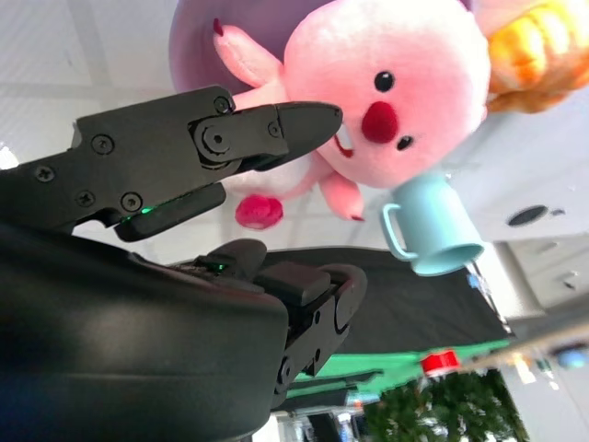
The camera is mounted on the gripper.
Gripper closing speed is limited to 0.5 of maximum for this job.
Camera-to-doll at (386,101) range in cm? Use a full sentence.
The doll at (386,101) lies at roughly 18.4 cm from the camera.
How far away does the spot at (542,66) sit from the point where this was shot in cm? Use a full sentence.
Judging by eye, the spot at (542,66) is 24.5 cm from the camera.
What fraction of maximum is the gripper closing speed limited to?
The gripper closing speed is limited to 0.5 of maximum.
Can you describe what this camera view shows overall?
A black robotic gripper reaches in from the left over a white surface, in a view that looks tilted on its side. In front of it are a pink plush toy with a red nose, a light blue cup, a purple object and something orange and shiny. Further back there is a dark area, a strip of green and some leafy greenery.
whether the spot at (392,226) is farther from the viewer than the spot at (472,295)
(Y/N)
N
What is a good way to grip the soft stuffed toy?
Gently squeeze it around the body.
